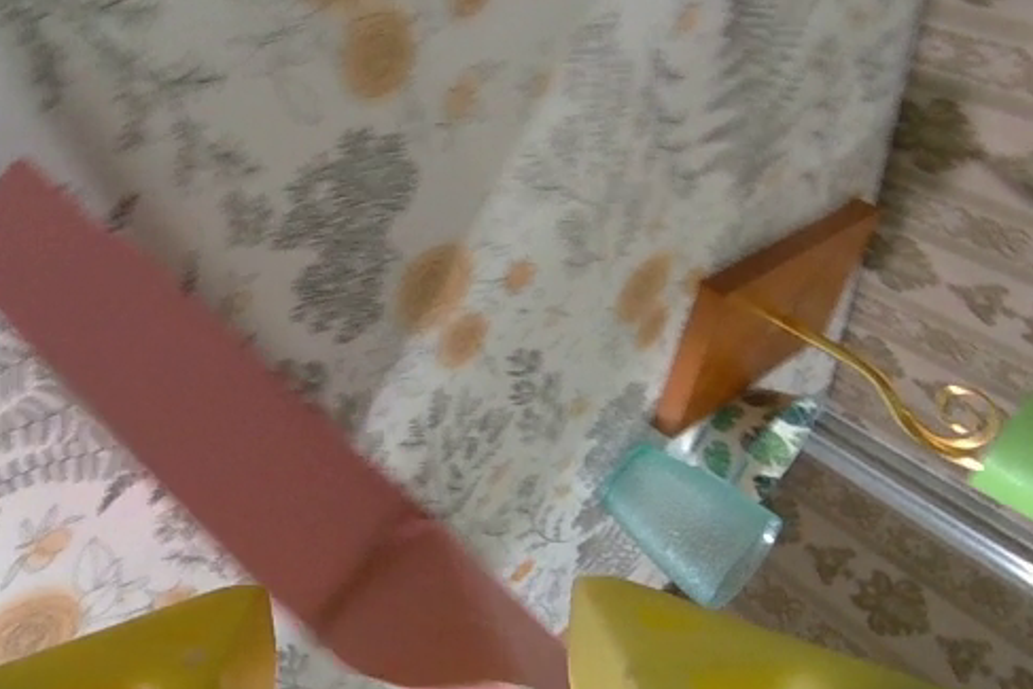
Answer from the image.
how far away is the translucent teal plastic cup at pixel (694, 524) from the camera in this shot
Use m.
0.524 meters
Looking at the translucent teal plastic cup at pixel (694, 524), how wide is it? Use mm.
70 millimeters
